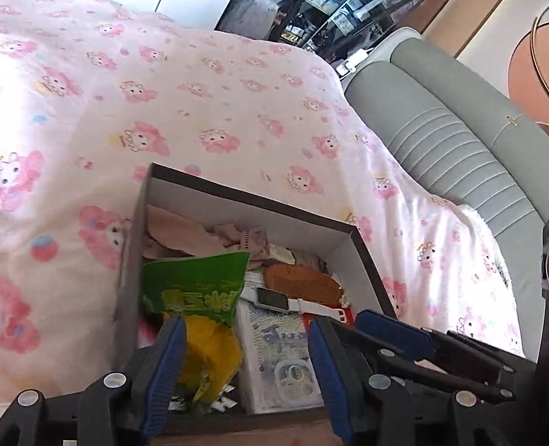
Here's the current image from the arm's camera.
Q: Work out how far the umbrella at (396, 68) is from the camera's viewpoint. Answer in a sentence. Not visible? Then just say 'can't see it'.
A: can't see it
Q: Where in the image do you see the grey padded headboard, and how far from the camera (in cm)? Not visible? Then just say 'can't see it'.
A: (459, 140), 88.1 centimetres
